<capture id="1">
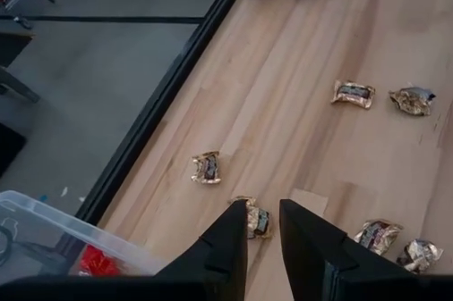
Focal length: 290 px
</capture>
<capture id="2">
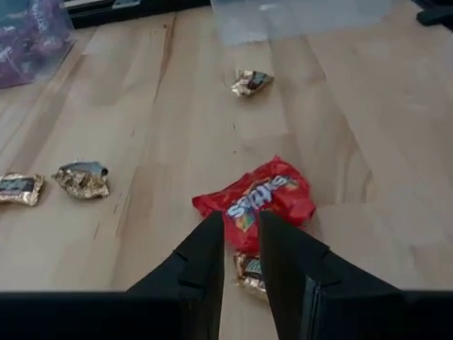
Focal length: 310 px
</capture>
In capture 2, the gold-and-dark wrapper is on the left.
